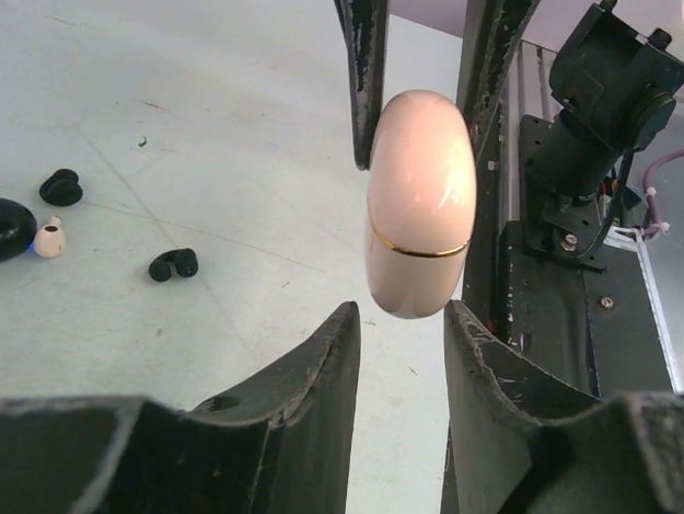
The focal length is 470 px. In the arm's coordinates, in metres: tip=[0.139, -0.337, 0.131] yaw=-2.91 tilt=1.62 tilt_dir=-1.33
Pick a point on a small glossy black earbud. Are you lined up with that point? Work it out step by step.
Small glossy black earbud: pixel (182, 257)
Where the gripper would land if lowered vertically: (398, 307)
Gap right in the picture ≈ -0.104 m
Gap up in the picture ≈ 0.095 m
Picture right, in the arm's axes = (cos(yaw), sin(yaw)) = (cos(-2.91), sin(-2.91)) = (-0.973, -0.230)
Picture up, in the arm's axes = (-sin(yaw), cos(yaw)) = (0.230, -0.973)
Move = gap right * picture right + gap up * picture up = -0.104 * (-0.973, -0.230) + 0.095 * (0.230, -0.973) = (0.123, -0.069) m
Target = tip + move = (0.139, -0.337) + (0.123, -0.069) = (0.262, -0.406) m
Length of the move = sqrt(0.123^2 + (-0.069)^2) = 0.141 m
Lined up (within 0.02 m)? 0.141 >= 0.02, so no
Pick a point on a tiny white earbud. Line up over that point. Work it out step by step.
Tiny white earbud: pixel (49, 237)
Where the gripper would land if lowered vertically: (398, 307)
Gap right in the picture ≈ -0.172 m
Gap up in the picture ≈ 0.093 m
Picture right, in the arm's axes = (cos(yaw), sin(yaw)) = (cos(-2.91), sin(-2.91)) = (-0.973, -0.230)
Picture up, in the arm's axes = (-sin(yaw), cos(yaw)) = (0.230, -0.973)
Move = gap right * picture right + gap up * picture up = -0.172 * (-0.973, -0.230) + 0.093 * (0.230, -0.973) = (0.189, -0.051) m
Target = tip + move = (0.139, -0.337) + (0.189, -0.051) = (0.328, -0.388) m
Length of the move = sqrt(0.189^2 + (-0.051)^2) = 0.196 m
Lined up before moving (within 0.02 m)? 0.196 >= 0.02, so no
